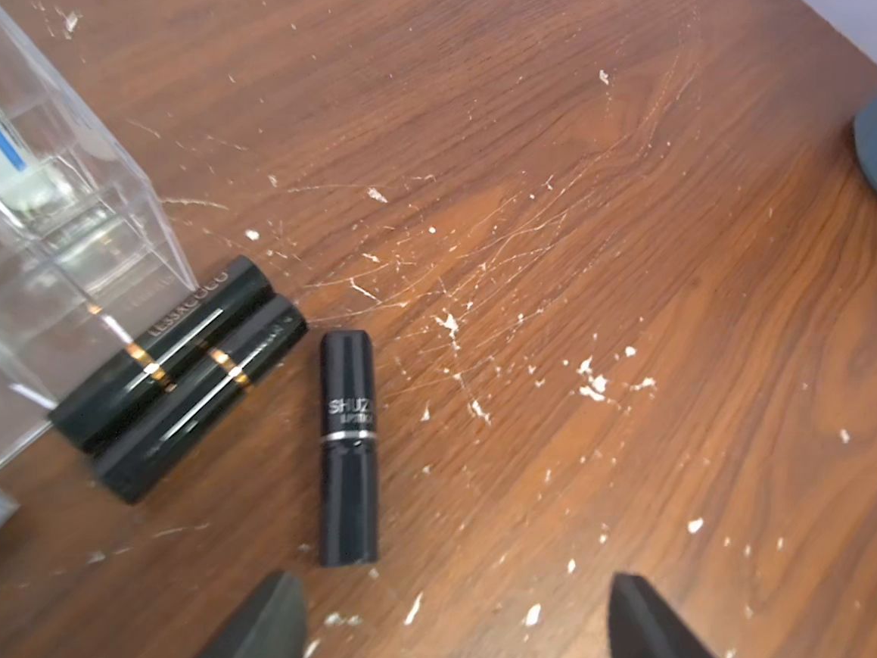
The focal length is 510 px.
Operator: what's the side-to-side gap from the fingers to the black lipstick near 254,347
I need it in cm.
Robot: Approximately 7.0 cm left.
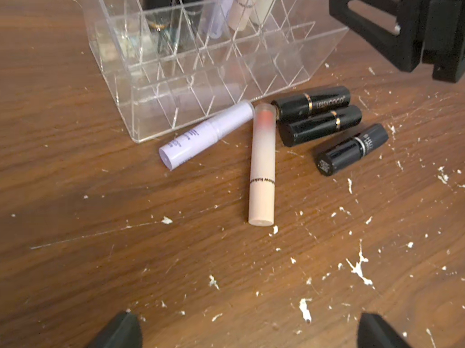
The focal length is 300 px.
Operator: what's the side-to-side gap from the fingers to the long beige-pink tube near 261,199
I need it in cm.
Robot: Approximately 1.2 cm right.
